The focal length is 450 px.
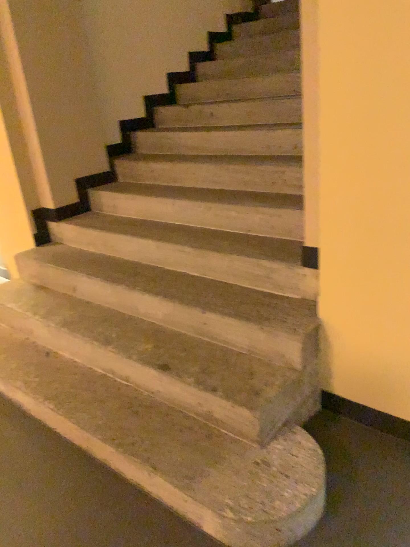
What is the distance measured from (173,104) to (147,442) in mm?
2904

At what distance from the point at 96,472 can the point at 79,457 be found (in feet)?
0.42

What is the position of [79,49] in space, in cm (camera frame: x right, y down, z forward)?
(-85, -148, 309)

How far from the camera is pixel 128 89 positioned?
3.60 metres

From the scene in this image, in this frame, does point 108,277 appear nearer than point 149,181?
Yes

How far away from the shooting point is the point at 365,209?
158cm

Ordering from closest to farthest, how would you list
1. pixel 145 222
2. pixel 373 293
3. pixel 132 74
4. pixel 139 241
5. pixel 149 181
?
pixel 373 293 → pixel 139 241 → pixel 145 222 → pixel 149 181 → pixel 132 74

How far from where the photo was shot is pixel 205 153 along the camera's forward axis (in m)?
3.15

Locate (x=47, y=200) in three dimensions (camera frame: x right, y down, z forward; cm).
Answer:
(-108, -46, 313)

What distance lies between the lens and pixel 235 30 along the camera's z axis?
175 inches

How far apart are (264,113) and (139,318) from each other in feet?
5.65

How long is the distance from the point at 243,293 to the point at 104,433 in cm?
87

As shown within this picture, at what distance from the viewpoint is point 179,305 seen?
215 cm

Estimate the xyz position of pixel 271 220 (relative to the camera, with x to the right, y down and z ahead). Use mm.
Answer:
(346, -244, 2338)

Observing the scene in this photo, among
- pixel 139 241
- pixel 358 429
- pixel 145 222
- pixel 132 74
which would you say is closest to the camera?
pixel 358 429

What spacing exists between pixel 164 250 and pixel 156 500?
50.4 inches

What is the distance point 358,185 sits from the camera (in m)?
1.56

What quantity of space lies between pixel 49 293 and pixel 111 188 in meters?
0.94

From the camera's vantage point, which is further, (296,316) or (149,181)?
(149,181)

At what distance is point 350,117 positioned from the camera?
4.93 ft

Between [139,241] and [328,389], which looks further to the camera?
[139,241]

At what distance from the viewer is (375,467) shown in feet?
5.54

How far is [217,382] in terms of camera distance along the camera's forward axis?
1.80 meters
